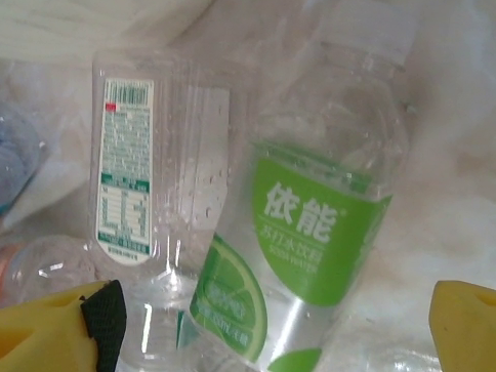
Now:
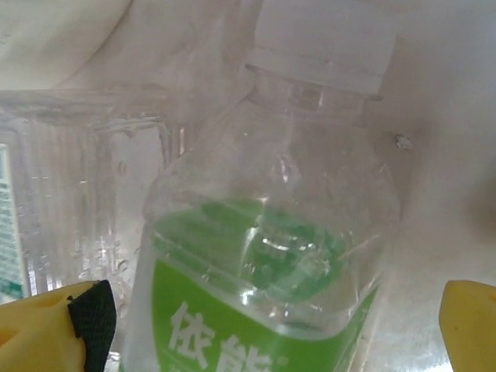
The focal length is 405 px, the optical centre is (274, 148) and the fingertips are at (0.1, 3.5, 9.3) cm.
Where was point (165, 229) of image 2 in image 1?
[266, 137]
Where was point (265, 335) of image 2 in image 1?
[334, 196]
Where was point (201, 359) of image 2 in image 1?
[288, 217]
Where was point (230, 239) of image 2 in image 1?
[312, 139]
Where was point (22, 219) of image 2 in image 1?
[156, 135]
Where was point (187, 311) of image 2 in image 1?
[280, 187]
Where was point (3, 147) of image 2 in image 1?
[150, 83]
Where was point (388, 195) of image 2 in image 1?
[404, 133]
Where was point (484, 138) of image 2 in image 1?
[462, 106]
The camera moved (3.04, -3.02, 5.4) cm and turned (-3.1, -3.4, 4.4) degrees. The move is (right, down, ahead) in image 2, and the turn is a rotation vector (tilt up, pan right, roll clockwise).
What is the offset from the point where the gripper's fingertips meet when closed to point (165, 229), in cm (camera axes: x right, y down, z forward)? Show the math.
Same point in image 1: (266, 137)
Lens distortion: small
Without the rotation = (266, 137) rotated by (3.1, 3.4, -4.4) degrees = (288, 115)
Parallax in x = 288 − 165 = 123 px
Pixels from centre = 288 − 274 = 14 px
Depth = (focal length × move right − pixels from centre × move ahead) / parallax = (405 × 3.04 − 14 × 5.4) / 123 = (1231.2 − 75.6) / 123 = 1155.6 / 123 = 9.4 cm
Right of the camera = (x − centre x) × depth / focal length = (165 − 274) × 9.4 / 405 = -2.5 cm
Down from the camera = (y − centre y) × depth / focal length = (229 − 148) × 9.4 / 405 = 1.9 cm
Offset = (right, down, depth) − fingertips = (-2.5, 1.9, 9.4) − (0.1, 3.5, 9.3) = (-2.6, -1.6, 0.1) cm
Would the fingertips close on that exact spot? maybe
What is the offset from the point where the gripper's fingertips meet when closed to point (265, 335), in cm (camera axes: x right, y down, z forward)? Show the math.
Same point in image 1: (334, 196)
Lens distortion: small
Without the rotation = (334, 196) rotated by (3.1, 3.4, -4.4) degrees = (361, 169)
Parallax in y = 169 − 335 = -166 px
Pixels from centre = 169 − 148 = 21 px
Depth = (focal length × move down − pixels from centre × move ahead) / parallax = (405 × (-3.02) − 21 × 5.4) / (-166) = (-1223.1 − 113.4) / (-166) = -1336.5 / (-166) = 8.1 cm
Right of the camera = (x − centre x) × depth / focal length = (265 − 274) × 8.1 / 405 = -0.2 cm
Down from the camera = (y − centre y) × depth / focal length = (335 − 148) × 8.1 / 405 = 3.7 cm
Offset = (right, down, depth) − fingertips = (-0.2, 3.7, 8.1) − (0.1, 3.5, 9.3) = (-0.3, 0.2, -1.2) cm
Would the fingertips close on that exact spot? yes
